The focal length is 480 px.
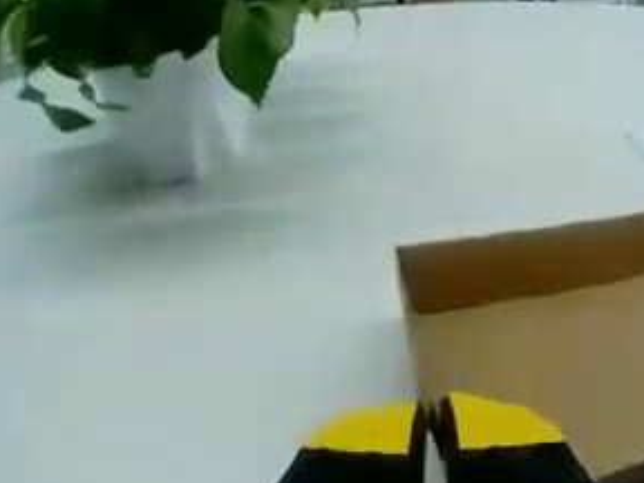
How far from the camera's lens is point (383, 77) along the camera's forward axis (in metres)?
0.559

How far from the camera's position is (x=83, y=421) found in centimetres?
25.4

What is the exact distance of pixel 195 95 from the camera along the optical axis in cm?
37.7

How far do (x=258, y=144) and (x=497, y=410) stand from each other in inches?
16.22

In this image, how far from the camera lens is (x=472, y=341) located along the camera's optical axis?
0.222 m

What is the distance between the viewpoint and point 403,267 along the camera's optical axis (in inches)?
9.77

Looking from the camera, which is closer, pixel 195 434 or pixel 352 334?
pixel 195 434

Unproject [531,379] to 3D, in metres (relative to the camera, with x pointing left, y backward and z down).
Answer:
(-0.086, -0.181, 0.061)

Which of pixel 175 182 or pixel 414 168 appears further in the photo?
pixel 175 182

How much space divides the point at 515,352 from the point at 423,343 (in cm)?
4.7

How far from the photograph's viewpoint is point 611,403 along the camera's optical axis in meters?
0.147

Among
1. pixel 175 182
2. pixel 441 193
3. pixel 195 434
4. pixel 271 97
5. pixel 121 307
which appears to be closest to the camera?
pixel 195 434

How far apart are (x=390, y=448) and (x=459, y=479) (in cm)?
1.7

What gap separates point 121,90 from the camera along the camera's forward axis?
13.75 inches

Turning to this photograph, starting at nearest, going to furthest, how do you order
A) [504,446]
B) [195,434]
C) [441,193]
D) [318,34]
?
1. [504,446]
2. [195,434]
3. [441,193]
4. [318,34]

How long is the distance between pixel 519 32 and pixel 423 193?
0.467 metres

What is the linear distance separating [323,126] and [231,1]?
217 mm

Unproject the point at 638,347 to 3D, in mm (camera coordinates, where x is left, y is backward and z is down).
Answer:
(-138, -175, 53)

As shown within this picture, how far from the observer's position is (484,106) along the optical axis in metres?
0.468

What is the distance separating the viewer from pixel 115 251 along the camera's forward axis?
373 millimetres

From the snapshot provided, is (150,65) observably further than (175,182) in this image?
No

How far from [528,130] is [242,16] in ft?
0.963

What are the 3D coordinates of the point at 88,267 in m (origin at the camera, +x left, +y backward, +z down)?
(0.199, -0.364, 0.026)
